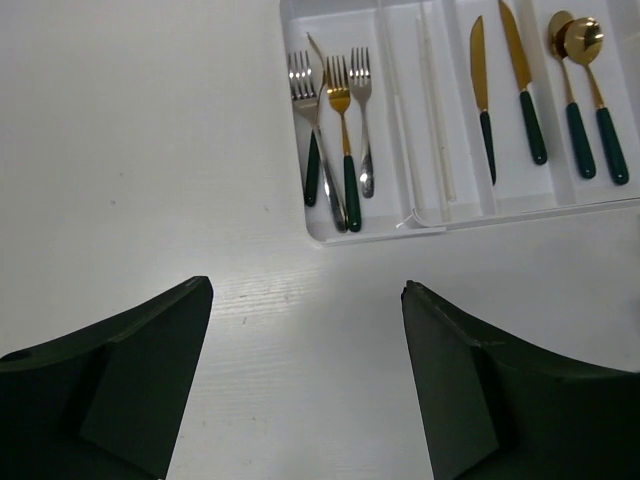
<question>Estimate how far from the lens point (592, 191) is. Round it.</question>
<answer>Approx. 16 inches</answer>
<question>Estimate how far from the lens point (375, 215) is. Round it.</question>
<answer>Approx. 16 inches</answer>
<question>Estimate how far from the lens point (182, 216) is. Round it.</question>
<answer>Approx. 17 inches</answer>
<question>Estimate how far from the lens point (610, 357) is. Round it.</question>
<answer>Approx. 16 inches</answer>
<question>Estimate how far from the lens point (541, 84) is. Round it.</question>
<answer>Approx. 17 inches</answer>
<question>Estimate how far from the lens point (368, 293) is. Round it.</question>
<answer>Approx. 16 inches</answer>
